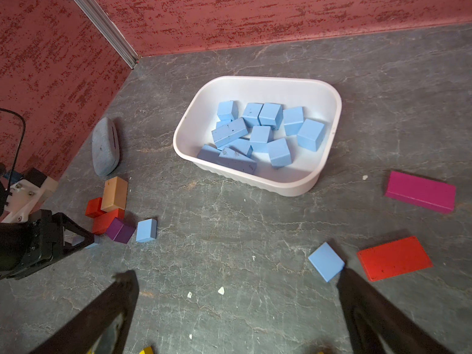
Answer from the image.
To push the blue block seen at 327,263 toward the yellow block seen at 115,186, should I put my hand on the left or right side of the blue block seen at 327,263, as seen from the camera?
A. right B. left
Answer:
A
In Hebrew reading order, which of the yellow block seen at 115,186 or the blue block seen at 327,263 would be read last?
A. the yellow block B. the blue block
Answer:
A
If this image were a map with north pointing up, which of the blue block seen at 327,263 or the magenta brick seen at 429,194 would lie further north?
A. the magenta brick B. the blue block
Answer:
A
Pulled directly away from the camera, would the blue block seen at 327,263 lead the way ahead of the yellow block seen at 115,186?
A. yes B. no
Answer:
B
